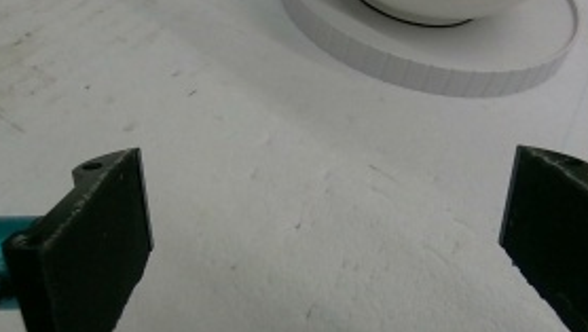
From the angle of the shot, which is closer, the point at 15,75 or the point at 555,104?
the point at 15,75

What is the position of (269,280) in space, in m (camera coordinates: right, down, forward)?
(-0.008, 0.037, 0.147)

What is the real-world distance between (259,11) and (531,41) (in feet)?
0.47

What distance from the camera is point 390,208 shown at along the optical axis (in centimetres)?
17.3

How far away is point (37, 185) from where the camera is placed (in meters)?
0.16

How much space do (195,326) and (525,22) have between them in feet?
0.75

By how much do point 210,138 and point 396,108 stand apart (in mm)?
85

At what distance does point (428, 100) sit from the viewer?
0.716ft

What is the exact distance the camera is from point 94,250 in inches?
3.21

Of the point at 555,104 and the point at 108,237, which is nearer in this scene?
the point at 108,237

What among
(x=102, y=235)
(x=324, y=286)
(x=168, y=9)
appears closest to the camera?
(x=102, y=235)

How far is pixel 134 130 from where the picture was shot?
18.4 cm

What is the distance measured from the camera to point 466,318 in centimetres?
14.6

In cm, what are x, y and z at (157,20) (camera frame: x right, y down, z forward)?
(-6.9, -7.3, 23.7)

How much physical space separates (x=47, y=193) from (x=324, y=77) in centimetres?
12.9

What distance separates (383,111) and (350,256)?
0.263 ft

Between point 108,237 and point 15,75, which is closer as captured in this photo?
point 108,237

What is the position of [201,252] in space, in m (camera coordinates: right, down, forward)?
(-0.031, 0.029, 0.151)

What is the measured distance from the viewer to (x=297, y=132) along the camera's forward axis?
0.637 ft

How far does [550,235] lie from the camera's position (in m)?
0.09

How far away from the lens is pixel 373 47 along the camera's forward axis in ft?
0.72

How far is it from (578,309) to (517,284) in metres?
0.08

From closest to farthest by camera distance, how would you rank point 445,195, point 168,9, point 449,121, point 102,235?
point 102,235 < point 445,195 < point 449,121 < point 168,9
